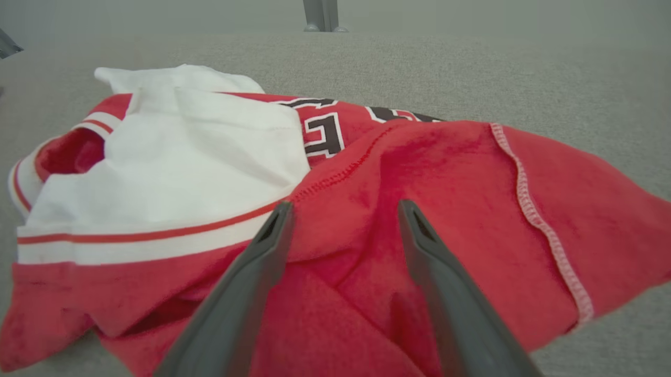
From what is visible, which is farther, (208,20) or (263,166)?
(208,20)

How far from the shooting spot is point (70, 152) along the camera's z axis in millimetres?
152

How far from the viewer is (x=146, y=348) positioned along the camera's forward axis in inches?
4.04

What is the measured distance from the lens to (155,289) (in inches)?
4.15

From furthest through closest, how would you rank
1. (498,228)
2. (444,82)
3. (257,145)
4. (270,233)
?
(444,82), (257,145), (498,228), (270,233)

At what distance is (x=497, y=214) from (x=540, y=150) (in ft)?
0.141

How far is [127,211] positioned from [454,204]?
0.153 meters

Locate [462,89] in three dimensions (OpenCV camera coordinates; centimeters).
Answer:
(10.7, -8.3, 21.7)

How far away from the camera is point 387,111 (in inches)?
6.04

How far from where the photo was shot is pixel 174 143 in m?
0.148

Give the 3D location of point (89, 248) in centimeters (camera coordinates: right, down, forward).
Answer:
(-10.5, 2.6, 10.7)

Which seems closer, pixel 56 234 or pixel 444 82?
pixel 56 234

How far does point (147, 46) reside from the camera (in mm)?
313

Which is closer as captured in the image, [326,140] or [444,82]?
[326,140]

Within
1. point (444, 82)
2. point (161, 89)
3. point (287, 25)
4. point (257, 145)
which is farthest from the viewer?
point (287, 25)

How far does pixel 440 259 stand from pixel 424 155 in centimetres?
6.8

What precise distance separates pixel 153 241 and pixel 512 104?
0.841ft

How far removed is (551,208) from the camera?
0.115 metres

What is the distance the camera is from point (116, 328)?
0.102 meters

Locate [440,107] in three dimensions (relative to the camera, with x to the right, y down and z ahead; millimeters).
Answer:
(83, -63, 205)

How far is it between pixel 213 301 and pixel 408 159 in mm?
104

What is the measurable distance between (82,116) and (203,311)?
0.927ft

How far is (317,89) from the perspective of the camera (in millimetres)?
226
